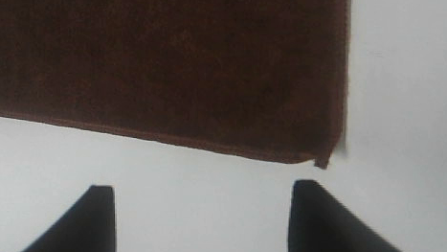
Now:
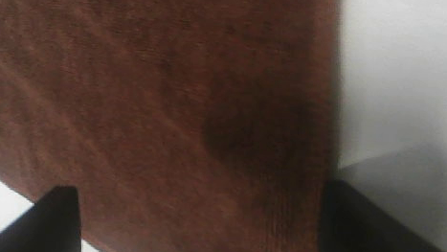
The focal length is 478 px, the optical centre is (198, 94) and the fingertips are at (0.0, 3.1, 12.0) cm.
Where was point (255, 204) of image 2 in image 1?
[295, 47]
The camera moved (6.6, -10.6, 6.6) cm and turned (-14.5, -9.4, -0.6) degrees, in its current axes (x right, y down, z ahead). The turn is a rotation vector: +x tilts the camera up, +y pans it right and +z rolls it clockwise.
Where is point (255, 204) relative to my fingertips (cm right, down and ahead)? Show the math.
Same point in image 1: (295, 47)
Lens distortion: small
With the camera's turn undone = (295, 47) rotated by (14.5, 9.4, 0.6) degrees = (391, -86)
Disparity in y = -86 - 204 = -290 px
Pixels from centre = -86 - 94 = -180 px
Depth = (focal length × move down - pixels from centre × move ahead) / disparity = (478 × (-10.6) - (-180) × 6.6) / (-290) = (-5066.8 - (-1188)) / (-290) = -3878.8 / (-290) = 13.4 cm
Right of the camera = (x - centre x) × depth / focal length = (255 - 198) × 13.4 / 478 = 1.6 cm
Down from the camera = (y - centre y) × depth / focal length = (204 - 94) × 13.4 / 478 = 3.1 cm
From the fingertips = (right, down, depth) - fingertips = (1.6, 3.1, 13.4) - (0.0, 3.1, 12.0) = (1.6, 0.0, 1.4) cm
Would closing now pinch that exact spot? maybe
